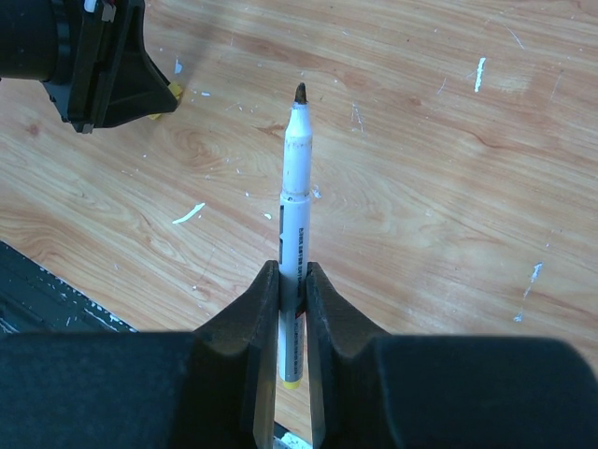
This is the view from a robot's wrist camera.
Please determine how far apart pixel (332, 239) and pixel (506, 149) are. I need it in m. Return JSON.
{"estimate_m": 0.137}
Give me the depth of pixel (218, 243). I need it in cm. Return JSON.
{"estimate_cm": 30.0}
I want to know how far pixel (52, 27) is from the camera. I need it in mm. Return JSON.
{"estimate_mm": 204}
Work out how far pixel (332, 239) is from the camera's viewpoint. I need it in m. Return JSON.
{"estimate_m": 0.274}
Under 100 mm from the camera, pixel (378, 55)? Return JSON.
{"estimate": false}
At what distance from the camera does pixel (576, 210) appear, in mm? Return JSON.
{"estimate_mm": 234}
